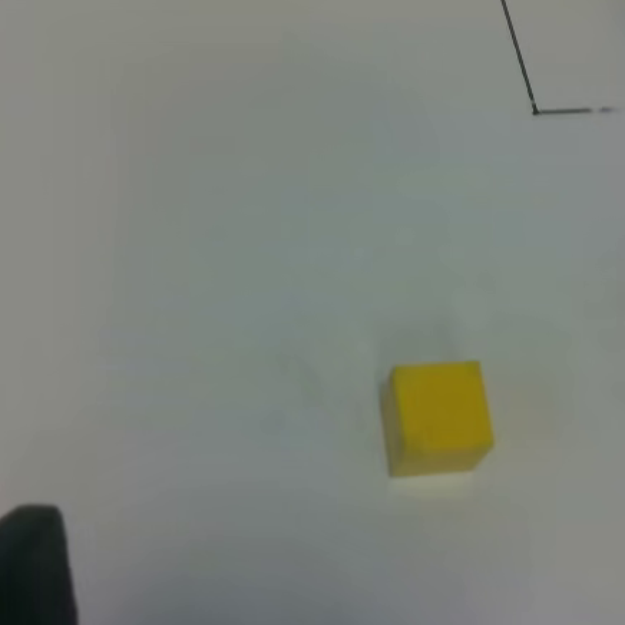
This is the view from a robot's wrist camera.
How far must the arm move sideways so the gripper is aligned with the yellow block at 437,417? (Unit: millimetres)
22 mm right

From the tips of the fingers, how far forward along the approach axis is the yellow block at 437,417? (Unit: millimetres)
approximately 220 mm

